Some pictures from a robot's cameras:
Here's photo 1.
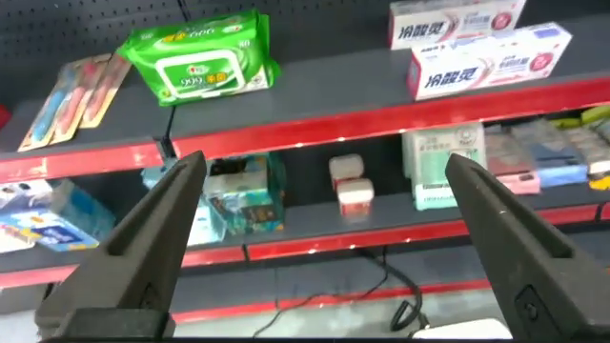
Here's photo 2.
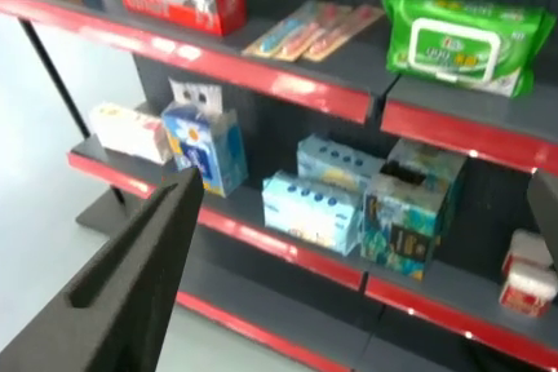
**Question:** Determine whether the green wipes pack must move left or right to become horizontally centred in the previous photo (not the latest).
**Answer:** right

